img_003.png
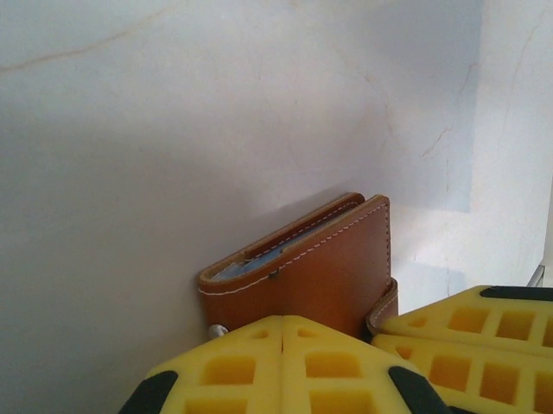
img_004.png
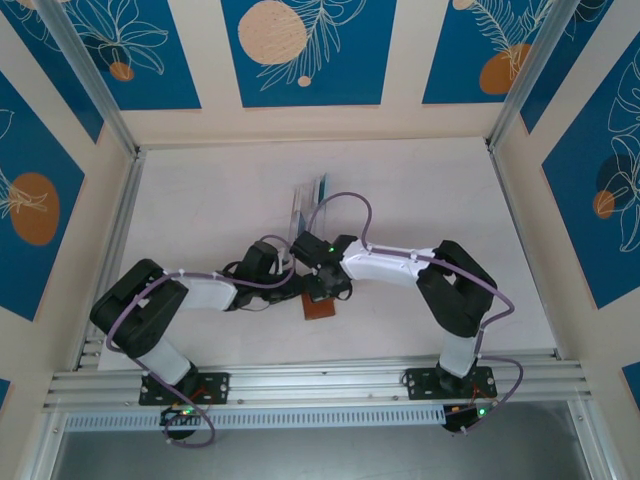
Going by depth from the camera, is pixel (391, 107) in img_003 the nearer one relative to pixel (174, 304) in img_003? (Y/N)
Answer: N
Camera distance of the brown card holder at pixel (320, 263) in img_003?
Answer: 10.1 centimeters
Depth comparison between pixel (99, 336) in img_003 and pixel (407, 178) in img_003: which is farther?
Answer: Pixel (407, 178) in img_003
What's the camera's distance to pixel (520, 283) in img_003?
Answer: 42.9 centimeters
